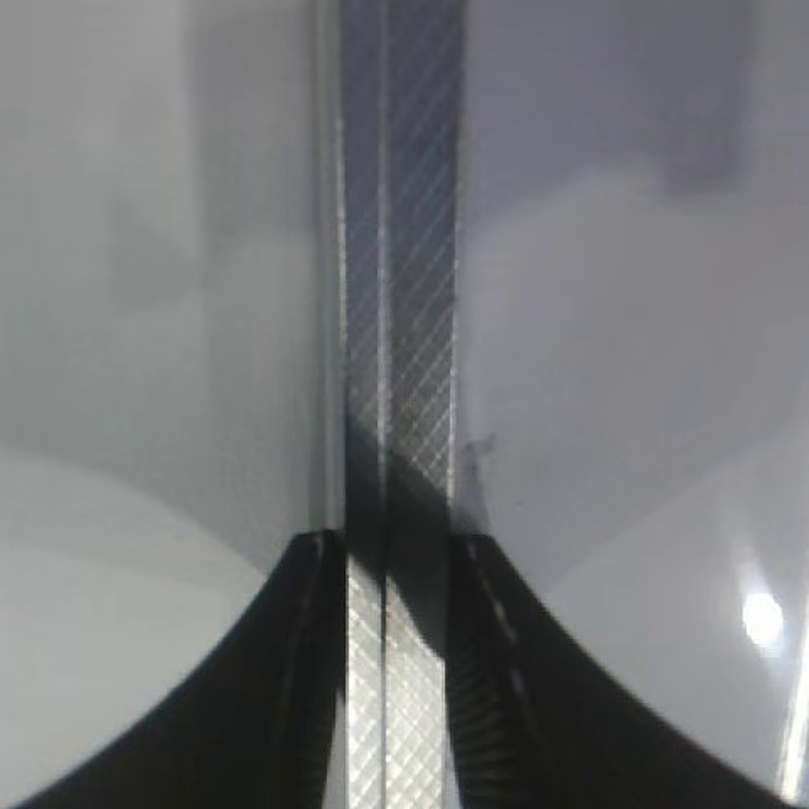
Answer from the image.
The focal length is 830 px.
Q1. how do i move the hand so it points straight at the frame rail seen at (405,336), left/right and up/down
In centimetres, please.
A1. 0.2 cm right, 3.6 cm up.

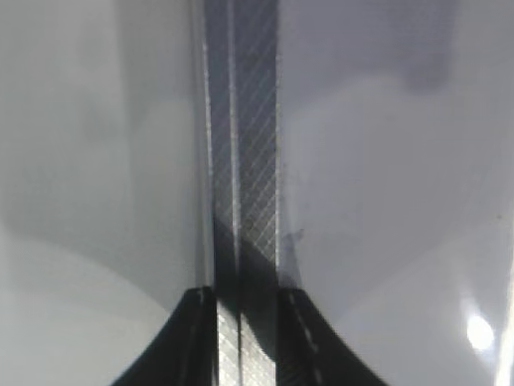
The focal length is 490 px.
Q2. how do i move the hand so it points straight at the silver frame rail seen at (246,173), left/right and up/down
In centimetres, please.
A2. 0.0 cm right, 3.6 cm up.

